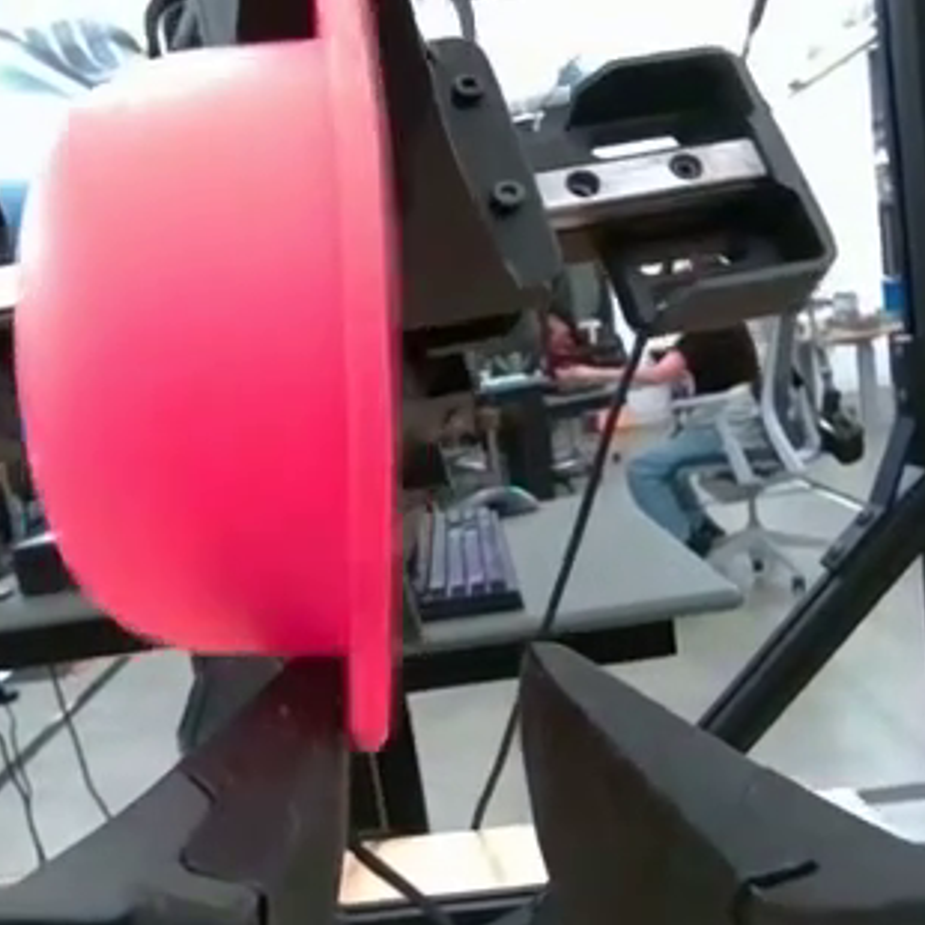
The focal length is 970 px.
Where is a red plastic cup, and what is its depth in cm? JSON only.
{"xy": [207, 243], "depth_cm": 8.6}
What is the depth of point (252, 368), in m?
0.09
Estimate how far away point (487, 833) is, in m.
0.66
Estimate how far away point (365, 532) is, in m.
0.09
